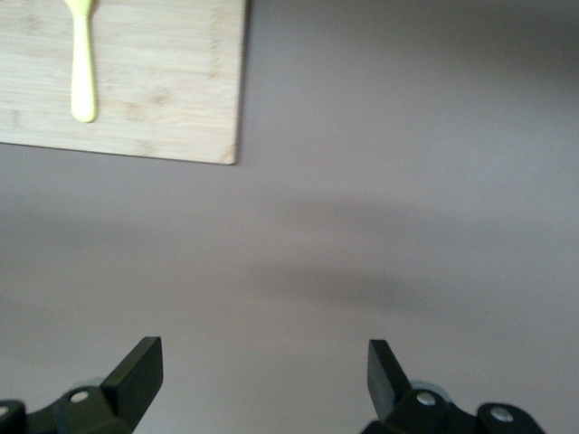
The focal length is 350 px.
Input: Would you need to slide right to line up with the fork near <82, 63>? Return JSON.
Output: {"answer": false}
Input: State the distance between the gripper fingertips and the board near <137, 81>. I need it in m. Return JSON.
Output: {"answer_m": 0.325}
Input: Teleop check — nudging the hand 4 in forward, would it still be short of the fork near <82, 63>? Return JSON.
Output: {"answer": true}
